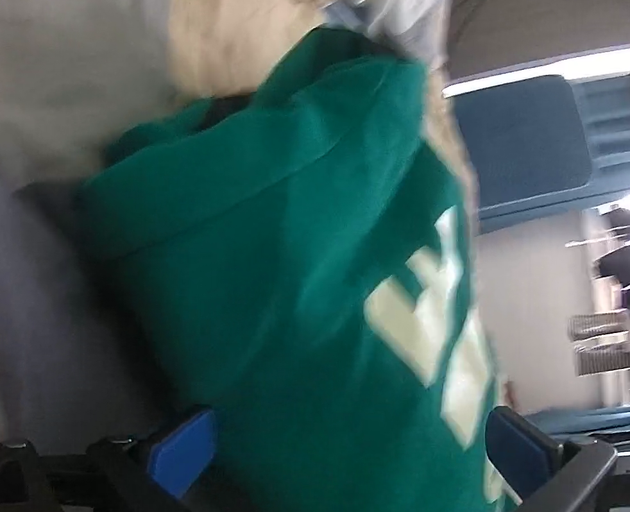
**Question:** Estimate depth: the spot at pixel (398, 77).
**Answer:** 9.0 in.

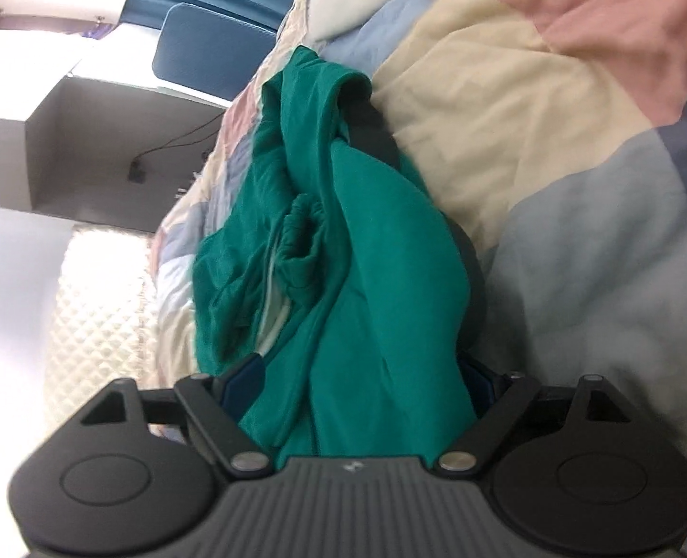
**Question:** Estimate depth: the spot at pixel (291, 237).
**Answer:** 11.8 in.

